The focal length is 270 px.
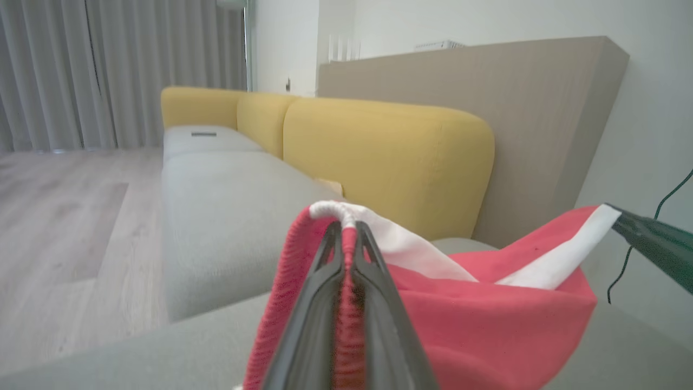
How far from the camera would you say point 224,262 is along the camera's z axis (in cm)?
54.7

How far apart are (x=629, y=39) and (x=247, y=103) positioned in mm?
2215

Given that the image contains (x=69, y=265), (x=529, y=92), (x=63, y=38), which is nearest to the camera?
(x=529, y=92)

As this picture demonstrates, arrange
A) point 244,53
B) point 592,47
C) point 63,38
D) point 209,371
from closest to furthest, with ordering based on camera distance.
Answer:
1. point 209,371
2. point 592,47
3. point 63,38
4. point 244,53

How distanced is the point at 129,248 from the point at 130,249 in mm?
20

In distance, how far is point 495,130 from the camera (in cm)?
84.0

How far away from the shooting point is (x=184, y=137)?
5.521 ft

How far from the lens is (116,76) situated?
8.586ft

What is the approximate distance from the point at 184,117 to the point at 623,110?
2.877 meters

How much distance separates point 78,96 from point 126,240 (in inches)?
97.83

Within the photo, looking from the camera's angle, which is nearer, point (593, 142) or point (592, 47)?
point (592, 47)

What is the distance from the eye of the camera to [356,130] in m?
0.951

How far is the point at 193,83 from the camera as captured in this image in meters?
3.007

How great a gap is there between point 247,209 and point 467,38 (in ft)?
3.841

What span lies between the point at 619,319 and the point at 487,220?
48.3 cm

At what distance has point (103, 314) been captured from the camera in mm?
790

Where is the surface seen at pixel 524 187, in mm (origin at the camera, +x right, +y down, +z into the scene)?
(539, -60, 789)

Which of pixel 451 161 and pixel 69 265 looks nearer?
pixel 451 161

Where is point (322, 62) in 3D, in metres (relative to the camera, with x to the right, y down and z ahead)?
(-0.161, -0.971, 1.759)

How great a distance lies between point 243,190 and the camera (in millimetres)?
853

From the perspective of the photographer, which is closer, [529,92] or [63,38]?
[529,92]

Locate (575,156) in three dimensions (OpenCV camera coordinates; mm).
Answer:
(648, -144, 726)

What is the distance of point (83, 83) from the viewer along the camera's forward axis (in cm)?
249.4
